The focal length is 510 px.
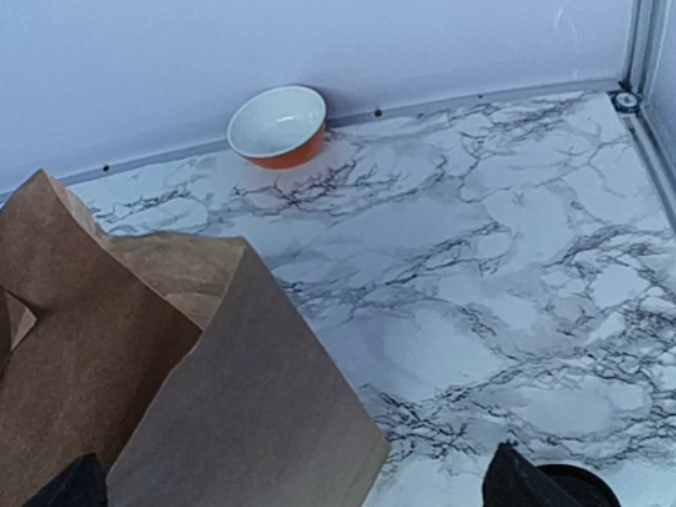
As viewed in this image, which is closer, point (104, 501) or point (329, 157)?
point (104, 501)

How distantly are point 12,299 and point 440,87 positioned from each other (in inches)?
21.20

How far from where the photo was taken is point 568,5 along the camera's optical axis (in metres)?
0.494

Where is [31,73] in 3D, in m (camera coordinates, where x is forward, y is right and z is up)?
(0.563, -0.405, 0.239)

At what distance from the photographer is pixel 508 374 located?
405 mm

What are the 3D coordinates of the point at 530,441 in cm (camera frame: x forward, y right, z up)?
(37.0, 15.4, -14.9)

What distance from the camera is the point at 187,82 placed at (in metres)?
0.592

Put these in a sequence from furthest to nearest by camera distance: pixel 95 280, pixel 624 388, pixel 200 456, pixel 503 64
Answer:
pixel 503 64 > pixel 624 388 > pixel 95 280 > pixel 200 456

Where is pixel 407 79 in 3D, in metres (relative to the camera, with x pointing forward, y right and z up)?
(0.591, 0.087, 0.210)

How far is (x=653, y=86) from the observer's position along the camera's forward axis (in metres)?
0.536

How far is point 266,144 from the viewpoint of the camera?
1.930 feet

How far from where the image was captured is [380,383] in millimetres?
429

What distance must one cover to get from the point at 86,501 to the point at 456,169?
1.660 ft

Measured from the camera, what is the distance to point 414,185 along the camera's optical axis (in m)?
0.536

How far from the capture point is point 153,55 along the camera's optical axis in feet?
1.824

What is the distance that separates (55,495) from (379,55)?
1.869 ft

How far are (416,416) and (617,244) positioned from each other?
0.248 meters

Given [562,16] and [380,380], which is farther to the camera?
[562,16]

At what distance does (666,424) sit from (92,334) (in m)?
0.418

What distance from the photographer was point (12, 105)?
0.606 m

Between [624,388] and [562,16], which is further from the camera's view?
[562,16]

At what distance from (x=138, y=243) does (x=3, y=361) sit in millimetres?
102

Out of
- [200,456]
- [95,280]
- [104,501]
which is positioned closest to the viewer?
[104,501]
